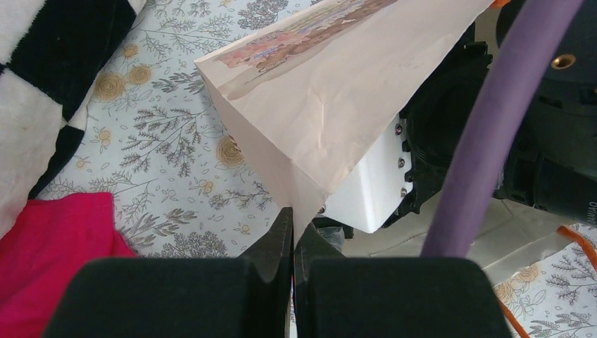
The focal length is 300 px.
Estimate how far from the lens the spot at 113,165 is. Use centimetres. 35.3 cm
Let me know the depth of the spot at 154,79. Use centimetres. 38.2 cm
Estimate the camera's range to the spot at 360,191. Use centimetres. 14.7 cm
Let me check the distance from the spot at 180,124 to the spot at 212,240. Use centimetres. 14.5 cm
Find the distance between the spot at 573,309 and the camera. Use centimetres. 32.1 cm
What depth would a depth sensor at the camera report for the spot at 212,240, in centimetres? 33.3 cm
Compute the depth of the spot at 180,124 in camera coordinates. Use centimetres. 36.7 cm
